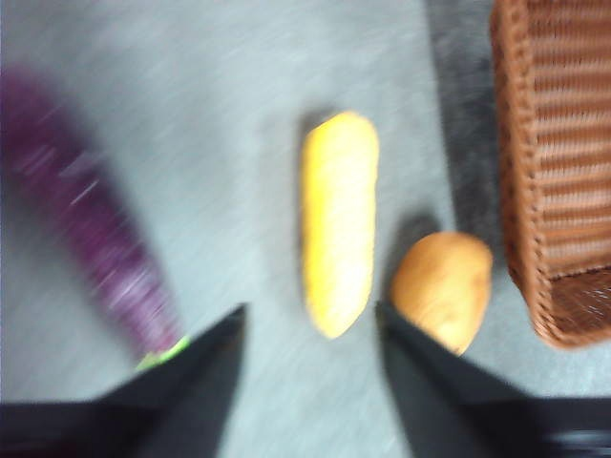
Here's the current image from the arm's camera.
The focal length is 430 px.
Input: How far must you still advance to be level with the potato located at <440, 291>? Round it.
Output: 13 cm.
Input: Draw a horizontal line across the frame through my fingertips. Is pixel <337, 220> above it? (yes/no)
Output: Yes.
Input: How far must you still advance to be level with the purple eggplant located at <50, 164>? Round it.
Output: 7 cm.
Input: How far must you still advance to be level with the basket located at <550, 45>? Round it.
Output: 31 cm.
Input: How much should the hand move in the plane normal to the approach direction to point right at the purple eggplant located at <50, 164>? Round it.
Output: 11 cm to the left; 3 cm up.
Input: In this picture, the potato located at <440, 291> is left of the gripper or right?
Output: Right.
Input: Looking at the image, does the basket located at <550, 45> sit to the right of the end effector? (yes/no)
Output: Yes.
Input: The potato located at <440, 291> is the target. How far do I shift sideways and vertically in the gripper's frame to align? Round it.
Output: 8 cm to the right; 6 cm down.
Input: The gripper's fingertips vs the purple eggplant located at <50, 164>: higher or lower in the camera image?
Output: Lower.
